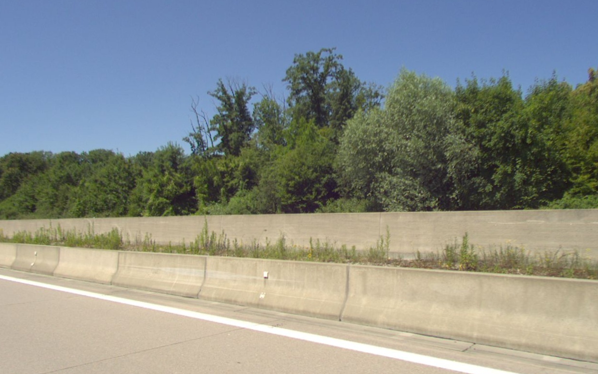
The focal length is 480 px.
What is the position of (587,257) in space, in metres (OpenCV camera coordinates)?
(4.27, 1.02, 7.13)

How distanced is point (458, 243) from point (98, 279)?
29.1ft

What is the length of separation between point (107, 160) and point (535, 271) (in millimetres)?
67012

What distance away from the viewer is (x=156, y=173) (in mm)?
53993

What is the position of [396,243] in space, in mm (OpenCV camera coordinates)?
(1904, 1082, 9376)

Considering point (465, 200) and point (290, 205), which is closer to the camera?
point (465, 200)

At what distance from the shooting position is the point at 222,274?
30.3 ft

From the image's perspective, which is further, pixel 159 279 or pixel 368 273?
pixel 159 279

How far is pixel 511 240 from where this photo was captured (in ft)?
26.2

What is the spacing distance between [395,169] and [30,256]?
21705 mm

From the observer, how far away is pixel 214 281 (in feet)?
30.6

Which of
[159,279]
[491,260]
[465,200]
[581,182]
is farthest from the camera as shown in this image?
[465,200]

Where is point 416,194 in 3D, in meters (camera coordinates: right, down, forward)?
(7.32, 0.46, 30.16)

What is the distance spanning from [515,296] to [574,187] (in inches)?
995

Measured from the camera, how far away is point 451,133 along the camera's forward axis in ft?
98.0

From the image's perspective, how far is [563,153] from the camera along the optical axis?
28.2 meters

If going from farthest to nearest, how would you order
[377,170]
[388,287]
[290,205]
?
[290,205]
[377,170]
[388,287]

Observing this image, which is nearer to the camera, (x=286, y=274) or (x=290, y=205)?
(x=286, y=274)

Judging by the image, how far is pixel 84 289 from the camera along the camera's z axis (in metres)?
11.4

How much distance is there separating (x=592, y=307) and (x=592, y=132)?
2685cm

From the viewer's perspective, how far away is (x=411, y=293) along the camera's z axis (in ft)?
21.6

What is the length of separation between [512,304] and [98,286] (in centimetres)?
987

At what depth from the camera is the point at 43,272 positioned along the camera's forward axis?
14.4m
